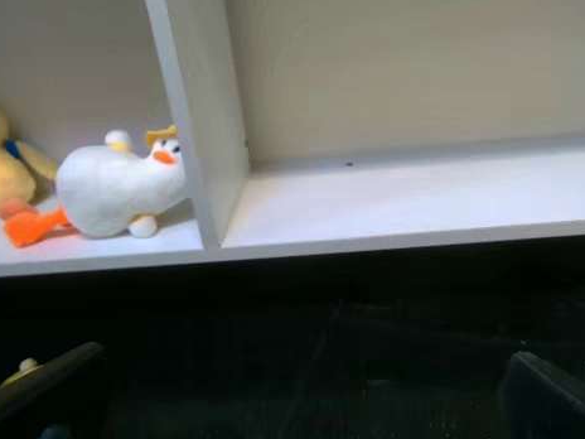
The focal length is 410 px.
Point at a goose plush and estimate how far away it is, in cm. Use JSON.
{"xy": [120, 187], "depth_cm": 32.9}
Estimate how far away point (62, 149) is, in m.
0.457
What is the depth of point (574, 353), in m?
0.300
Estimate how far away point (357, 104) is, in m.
0.455
